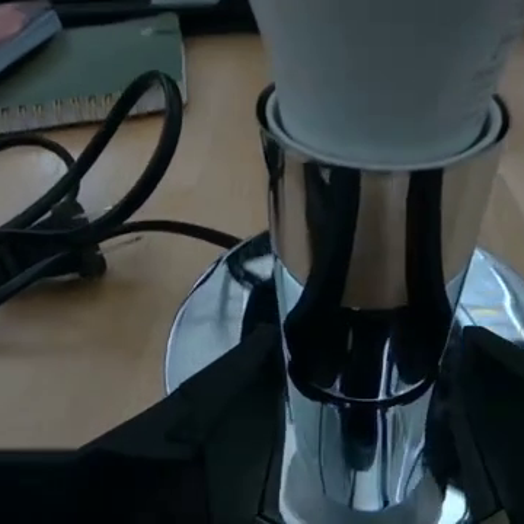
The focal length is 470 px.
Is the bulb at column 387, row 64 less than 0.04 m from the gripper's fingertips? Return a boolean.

False

